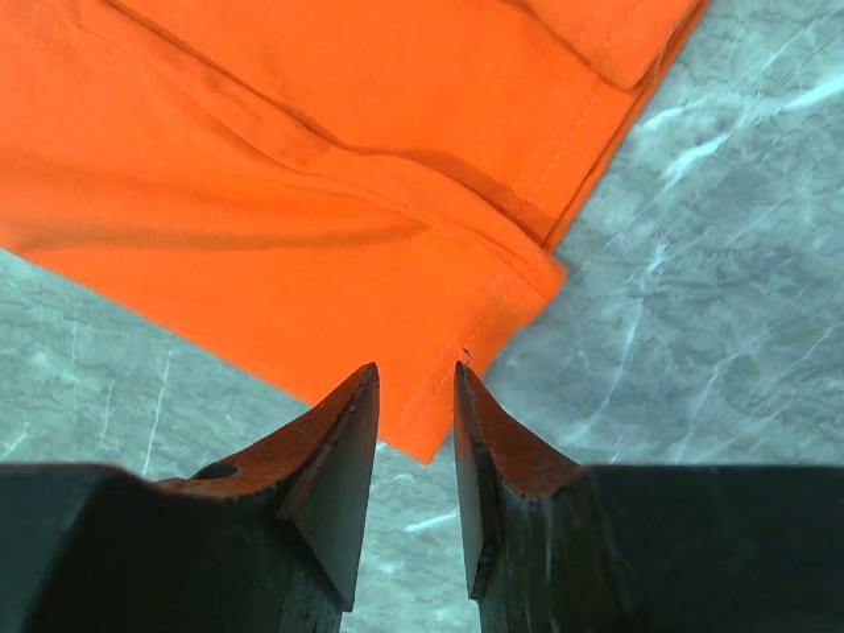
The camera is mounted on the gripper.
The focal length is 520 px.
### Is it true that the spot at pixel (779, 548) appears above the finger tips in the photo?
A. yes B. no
B.

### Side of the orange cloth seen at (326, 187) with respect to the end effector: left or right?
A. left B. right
A.

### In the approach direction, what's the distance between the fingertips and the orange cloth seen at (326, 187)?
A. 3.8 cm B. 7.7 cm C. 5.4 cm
C.

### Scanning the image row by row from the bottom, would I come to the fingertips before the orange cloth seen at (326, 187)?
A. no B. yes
B.

